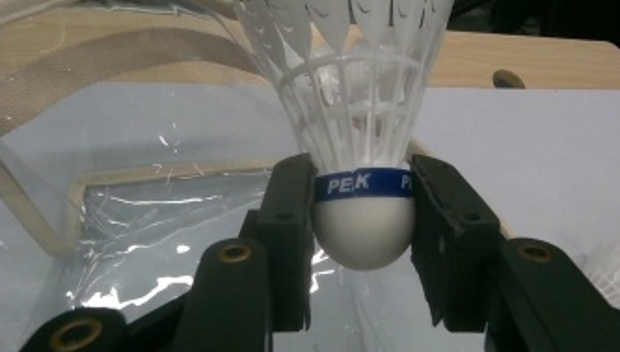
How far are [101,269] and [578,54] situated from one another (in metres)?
0.655

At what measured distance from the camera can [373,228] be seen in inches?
3.40

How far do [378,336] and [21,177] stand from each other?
0.264 meters

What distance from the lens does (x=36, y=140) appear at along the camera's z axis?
0.309m

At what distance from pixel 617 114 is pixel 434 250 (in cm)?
57.0

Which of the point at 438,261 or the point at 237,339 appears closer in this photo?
the point at 237,339

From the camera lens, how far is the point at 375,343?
0.312m

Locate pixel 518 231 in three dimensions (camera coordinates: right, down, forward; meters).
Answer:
(0.205, 0.055, 0.390)

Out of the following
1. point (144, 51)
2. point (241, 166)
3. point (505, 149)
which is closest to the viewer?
point (144, 51)

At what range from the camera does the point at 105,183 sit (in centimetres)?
30.7

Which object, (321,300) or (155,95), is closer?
(321,300)

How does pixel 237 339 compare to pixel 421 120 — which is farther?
pixel 421 120

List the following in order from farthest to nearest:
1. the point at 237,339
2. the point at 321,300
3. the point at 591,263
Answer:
the point at 591,263, the point at 321,300, the point at 237,339

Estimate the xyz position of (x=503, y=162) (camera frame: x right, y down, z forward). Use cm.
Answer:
(20.6, -1.4, 42.1)

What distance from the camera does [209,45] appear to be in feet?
0.802

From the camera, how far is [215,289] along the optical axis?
2.46 inches

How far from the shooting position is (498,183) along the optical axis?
1.337 feet

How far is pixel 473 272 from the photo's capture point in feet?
0.248

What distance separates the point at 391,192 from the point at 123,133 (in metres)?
0.296

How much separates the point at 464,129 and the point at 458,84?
8.5 centimetres

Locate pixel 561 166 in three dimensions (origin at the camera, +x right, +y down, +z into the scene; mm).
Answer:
(281, -10, 441)

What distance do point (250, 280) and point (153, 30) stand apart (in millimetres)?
220

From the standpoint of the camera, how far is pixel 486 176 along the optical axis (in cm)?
40.7
